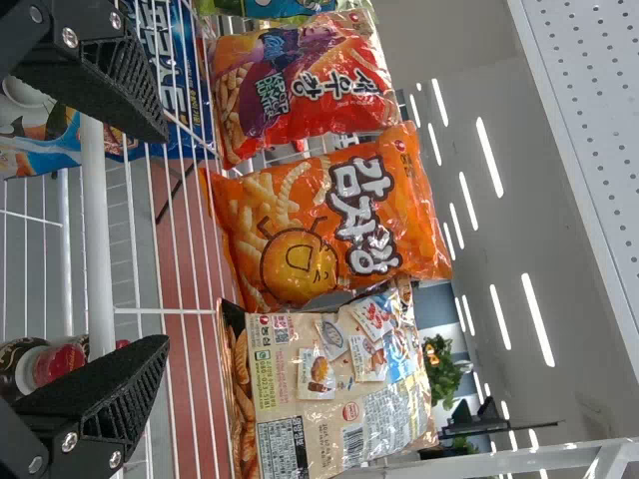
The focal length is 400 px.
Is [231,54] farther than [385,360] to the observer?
Yes

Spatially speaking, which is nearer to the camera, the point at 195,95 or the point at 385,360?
the point at 385,360

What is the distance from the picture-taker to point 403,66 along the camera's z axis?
2277 millimetres

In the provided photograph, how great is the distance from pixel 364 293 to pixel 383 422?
0.118 meters

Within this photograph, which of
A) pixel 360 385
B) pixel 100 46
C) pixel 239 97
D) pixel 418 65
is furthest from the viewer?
pixel 418 65

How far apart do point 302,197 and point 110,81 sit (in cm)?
25.8

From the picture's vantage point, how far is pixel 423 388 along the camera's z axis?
384 millimetres

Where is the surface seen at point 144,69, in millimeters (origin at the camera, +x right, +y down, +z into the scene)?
(-63, -59, 136)

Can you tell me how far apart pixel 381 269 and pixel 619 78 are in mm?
316

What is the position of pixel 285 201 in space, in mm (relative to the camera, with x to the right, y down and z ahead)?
(-37, -34, 371)

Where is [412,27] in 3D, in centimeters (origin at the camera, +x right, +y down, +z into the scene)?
(46.1, -109.1, 202.5)

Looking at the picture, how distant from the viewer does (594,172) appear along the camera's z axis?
0.388 meters

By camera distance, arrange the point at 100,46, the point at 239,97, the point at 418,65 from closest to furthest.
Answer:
the point at 100,46, the point at 239,97, the point at 418,65

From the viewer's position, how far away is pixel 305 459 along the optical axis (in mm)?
306

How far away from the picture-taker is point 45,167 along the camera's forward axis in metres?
0.446

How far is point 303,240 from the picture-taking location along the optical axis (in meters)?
0.369

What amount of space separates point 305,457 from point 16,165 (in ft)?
1.440

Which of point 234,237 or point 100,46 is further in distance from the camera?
point 234,237

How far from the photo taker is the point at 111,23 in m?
0.117

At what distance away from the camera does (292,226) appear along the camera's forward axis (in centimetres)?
36.8

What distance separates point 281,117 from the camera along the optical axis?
0.405 metres

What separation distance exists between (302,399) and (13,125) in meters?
0.397

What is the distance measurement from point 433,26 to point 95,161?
2.212 m
